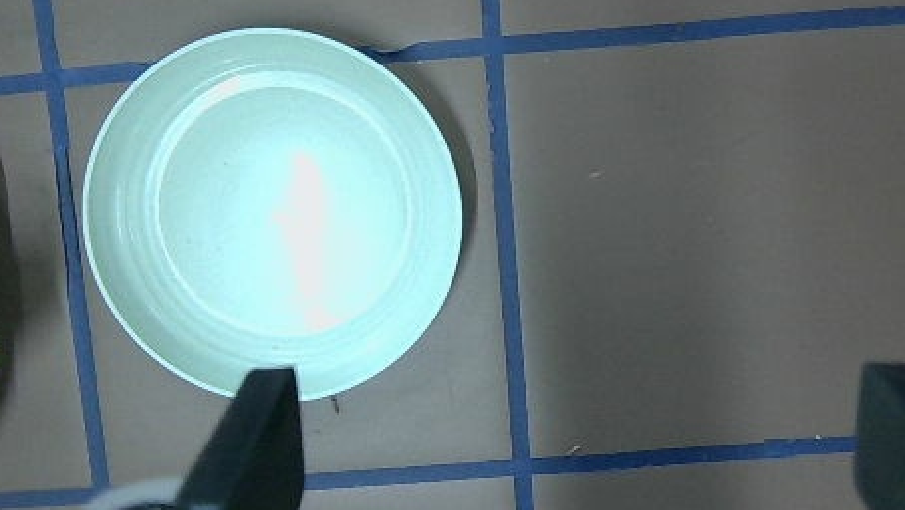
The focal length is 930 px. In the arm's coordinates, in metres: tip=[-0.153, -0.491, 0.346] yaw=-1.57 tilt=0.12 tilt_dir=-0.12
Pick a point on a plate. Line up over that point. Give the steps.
Plate: pixel (276, 205)
Going straight down, the gripper lands at: (538, 177)
Error right in the picture ~ -0.140 m
Error up in the picture ~ -0.013 m
Picture right, in the arm's axes = (cos(yaw), sin(yaw)) = (cos(-1.57), sin(-1.57)) = (0.001, -1.000)
Picture up, in the arm's axes = (-sin(yaw), cos(yaw)) = (1.000, 0.001)
Move = error right * picture right + error up * picture up = -0.140 * (0.001, -1.000) + (-0.013) * (1.000, 0.001) = (-0.013, 0.140) m
Goal = tip + move = (-0.153, -0.491) + (-0.013, 0.140) = (-0.166, -0.351) m
Distance to move = sqrt((-0.013)**2 + 0.140**2) = 0.141 m
Lined up before moving (within 0.02 m)? 0.141 >= 0.02, so no
